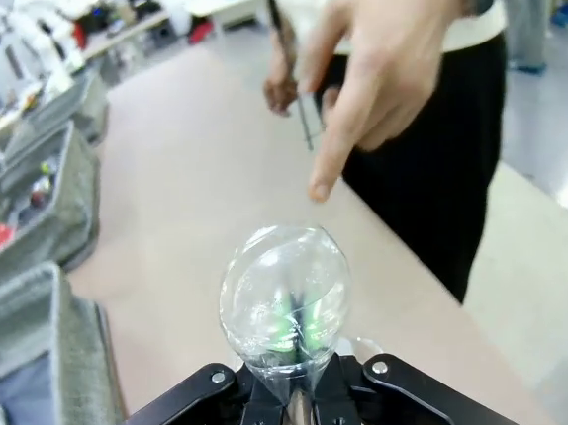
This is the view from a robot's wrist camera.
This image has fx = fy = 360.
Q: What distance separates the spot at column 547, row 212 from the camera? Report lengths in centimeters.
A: roughly 118.1 cm
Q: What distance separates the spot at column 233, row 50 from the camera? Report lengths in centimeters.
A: roughly 363.1 cm
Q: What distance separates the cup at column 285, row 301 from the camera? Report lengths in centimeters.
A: roughly 10.8 cm
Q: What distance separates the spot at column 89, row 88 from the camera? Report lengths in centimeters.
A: roughly 67.4 cm
